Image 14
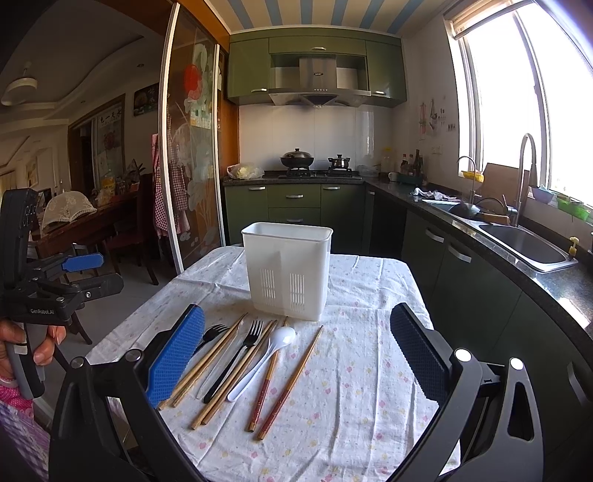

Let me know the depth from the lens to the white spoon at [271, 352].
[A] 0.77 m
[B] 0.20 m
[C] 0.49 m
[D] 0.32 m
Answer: D
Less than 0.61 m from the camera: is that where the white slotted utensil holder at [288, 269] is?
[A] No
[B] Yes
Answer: B
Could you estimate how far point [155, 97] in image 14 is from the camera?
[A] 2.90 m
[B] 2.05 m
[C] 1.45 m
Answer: B
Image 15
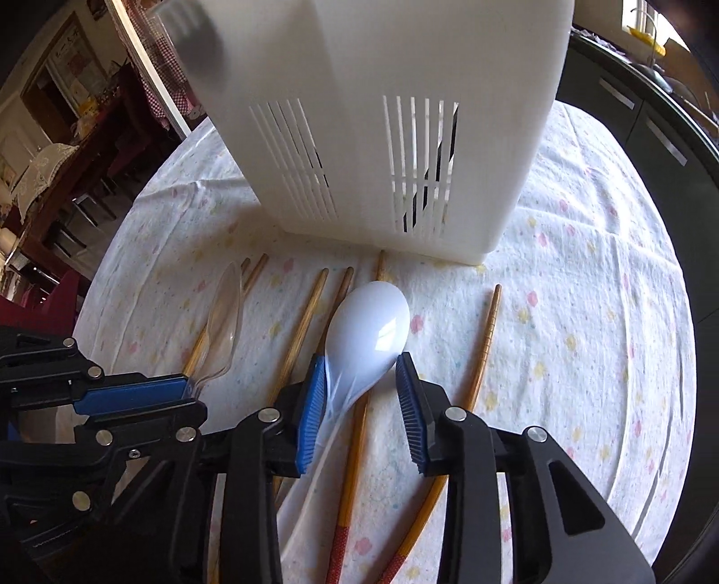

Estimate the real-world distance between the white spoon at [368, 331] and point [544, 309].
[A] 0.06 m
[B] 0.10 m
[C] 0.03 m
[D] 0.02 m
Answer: B
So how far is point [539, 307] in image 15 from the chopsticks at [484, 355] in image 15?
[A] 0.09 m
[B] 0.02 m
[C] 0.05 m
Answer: C
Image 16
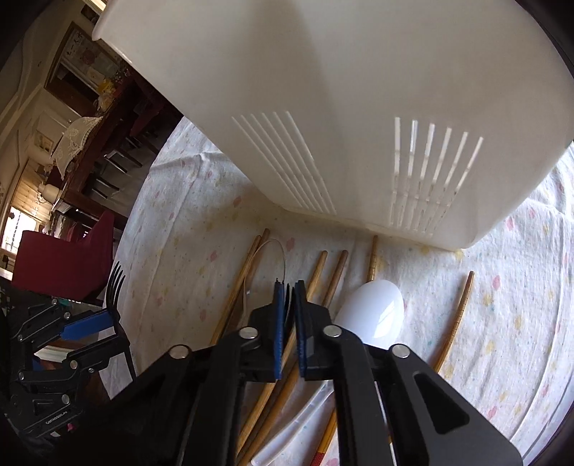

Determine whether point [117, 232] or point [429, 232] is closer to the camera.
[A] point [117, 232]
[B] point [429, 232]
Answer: B
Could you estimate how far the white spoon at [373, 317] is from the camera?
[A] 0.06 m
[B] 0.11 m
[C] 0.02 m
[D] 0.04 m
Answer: B
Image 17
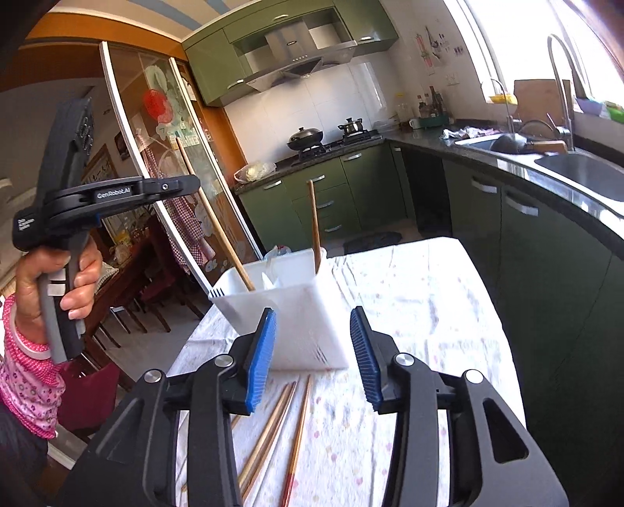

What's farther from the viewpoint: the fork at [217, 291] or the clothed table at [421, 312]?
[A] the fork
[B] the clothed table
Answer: B
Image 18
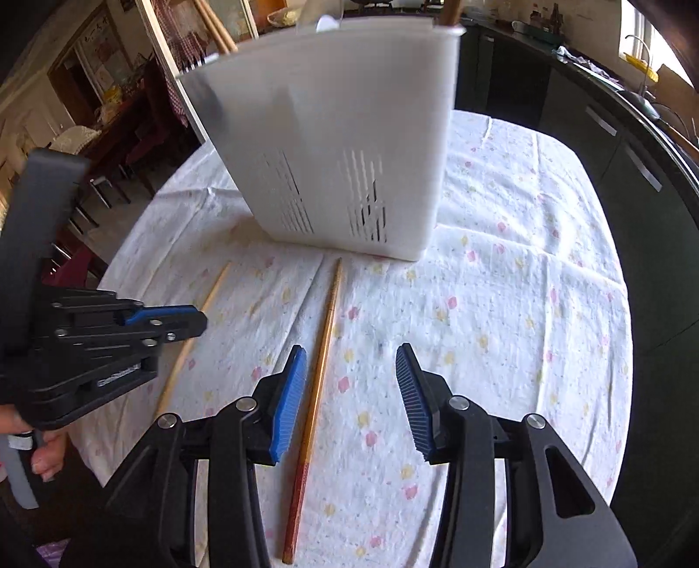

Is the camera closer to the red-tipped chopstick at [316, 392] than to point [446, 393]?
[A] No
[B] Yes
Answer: A
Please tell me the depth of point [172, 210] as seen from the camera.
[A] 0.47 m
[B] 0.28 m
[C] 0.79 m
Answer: B
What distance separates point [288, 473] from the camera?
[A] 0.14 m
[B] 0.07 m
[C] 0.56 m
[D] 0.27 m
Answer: A
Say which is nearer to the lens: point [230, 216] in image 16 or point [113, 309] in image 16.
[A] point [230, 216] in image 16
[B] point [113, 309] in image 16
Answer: B
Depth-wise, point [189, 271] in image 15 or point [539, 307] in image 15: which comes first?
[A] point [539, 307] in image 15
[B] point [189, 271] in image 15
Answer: A
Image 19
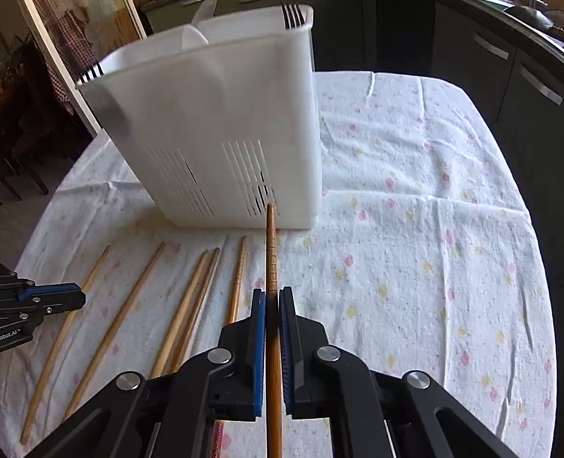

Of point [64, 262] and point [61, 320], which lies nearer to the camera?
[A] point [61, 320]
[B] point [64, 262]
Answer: A
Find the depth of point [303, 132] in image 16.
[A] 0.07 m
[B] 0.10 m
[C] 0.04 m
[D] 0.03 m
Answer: A
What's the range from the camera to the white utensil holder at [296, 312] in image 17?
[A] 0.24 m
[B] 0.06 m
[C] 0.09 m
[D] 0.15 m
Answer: A
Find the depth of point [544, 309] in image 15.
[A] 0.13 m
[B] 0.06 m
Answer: A
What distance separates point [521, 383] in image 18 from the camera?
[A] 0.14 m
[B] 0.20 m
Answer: A
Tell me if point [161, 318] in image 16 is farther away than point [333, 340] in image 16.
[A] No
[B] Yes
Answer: B
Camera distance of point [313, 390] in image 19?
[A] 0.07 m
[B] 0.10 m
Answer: A
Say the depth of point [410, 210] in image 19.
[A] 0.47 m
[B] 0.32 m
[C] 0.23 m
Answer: C
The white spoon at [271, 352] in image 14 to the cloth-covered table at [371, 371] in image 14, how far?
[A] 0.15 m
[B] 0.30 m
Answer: A
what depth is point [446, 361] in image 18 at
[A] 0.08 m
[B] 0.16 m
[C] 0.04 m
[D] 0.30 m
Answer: B
